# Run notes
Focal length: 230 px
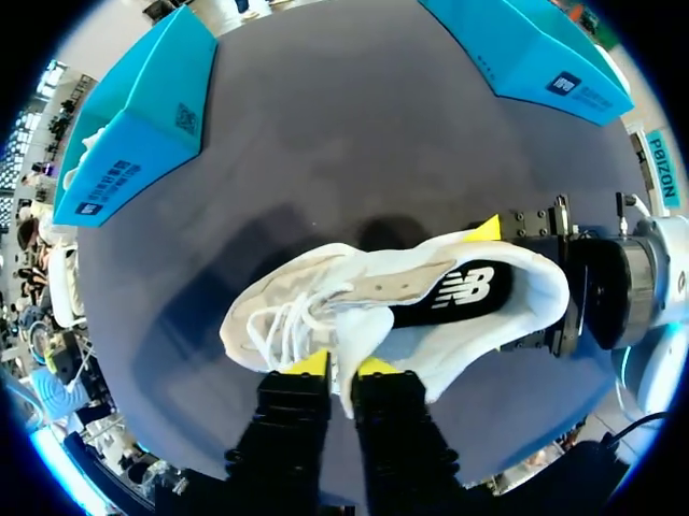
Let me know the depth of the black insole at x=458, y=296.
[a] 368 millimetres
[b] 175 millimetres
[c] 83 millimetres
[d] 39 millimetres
b
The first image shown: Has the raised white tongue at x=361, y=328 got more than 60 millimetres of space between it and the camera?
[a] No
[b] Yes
b
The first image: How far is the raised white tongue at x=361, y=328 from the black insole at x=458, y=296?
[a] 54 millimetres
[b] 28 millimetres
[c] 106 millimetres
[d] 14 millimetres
c
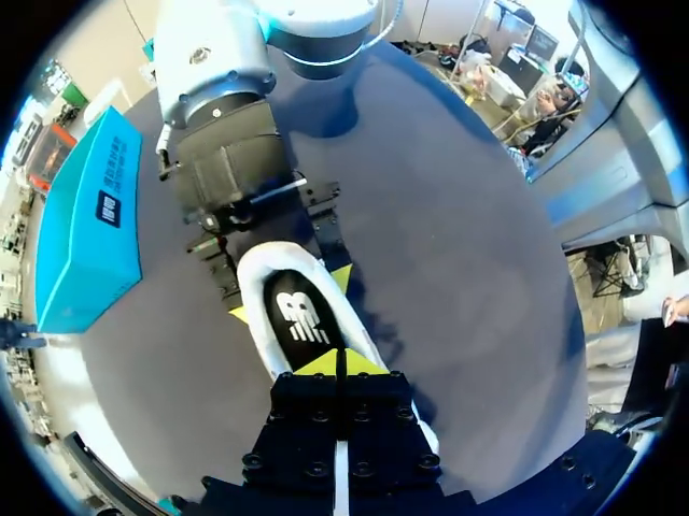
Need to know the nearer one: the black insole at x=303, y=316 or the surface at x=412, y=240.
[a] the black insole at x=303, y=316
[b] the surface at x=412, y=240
a
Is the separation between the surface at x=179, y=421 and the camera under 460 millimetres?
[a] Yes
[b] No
a
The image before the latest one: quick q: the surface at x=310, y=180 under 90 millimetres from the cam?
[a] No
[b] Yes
a
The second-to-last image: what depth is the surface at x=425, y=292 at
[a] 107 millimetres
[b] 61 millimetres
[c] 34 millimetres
a
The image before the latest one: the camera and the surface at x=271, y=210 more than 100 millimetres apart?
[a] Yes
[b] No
a
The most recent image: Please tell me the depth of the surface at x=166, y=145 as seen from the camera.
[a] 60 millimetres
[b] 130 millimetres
b
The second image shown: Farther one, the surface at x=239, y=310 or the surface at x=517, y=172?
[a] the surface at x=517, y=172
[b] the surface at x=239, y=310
a
